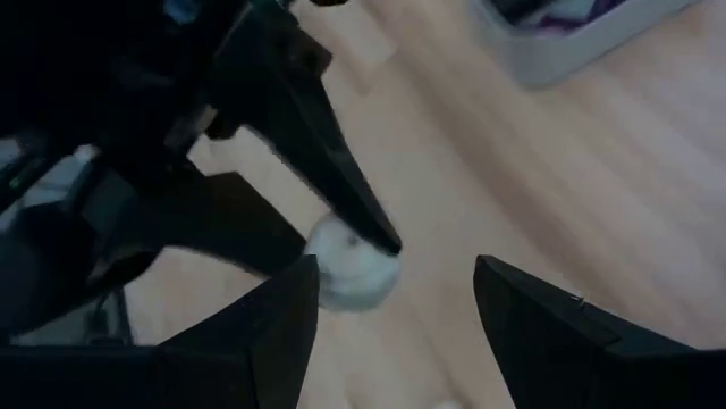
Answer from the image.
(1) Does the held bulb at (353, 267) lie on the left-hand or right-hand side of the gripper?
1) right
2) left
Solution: 2
